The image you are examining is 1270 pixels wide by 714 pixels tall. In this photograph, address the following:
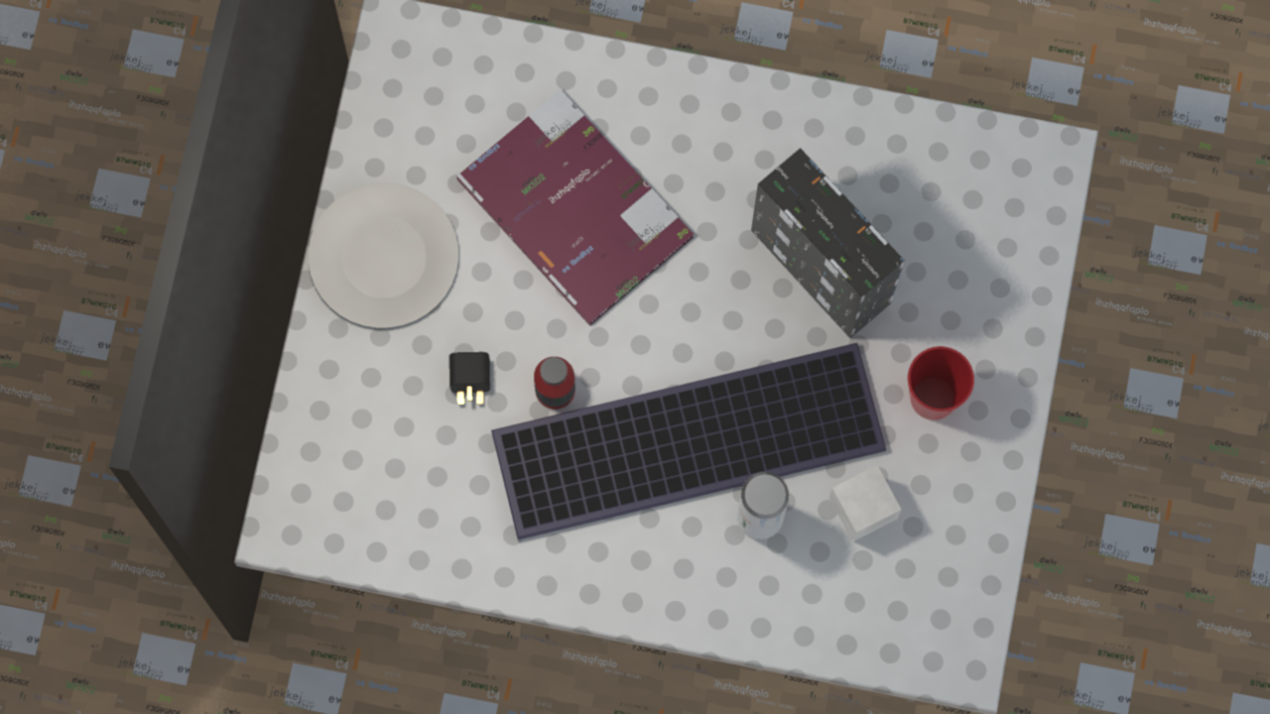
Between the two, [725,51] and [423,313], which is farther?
[725,51]

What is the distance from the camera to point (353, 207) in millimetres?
3953

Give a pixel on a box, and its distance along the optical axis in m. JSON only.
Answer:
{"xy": [825, 243], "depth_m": 3.755}

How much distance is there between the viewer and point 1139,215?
4.600 m

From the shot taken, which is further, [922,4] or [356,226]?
[922,4]

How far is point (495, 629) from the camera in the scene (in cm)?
446.3

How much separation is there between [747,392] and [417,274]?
408mm

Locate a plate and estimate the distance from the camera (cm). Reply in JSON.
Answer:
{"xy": [383, 255], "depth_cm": 394.7}

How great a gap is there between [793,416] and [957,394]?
0.190 meters

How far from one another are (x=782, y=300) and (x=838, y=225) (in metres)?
0.206

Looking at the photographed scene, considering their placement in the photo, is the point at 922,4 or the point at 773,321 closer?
the point at 773,321

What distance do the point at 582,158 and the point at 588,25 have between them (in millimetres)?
729

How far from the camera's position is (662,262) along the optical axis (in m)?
3.950

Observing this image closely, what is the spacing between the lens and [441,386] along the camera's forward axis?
12.846 ft

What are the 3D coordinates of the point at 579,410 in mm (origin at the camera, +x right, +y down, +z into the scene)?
(-63, 61, 3896)

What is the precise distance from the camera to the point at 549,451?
3.881 m

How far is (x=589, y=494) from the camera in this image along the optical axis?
12.696 feet

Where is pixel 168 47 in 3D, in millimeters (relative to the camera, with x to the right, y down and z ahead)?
(-638, -424, 4647)

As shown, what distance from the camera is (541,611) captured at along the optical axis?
151.79 inches
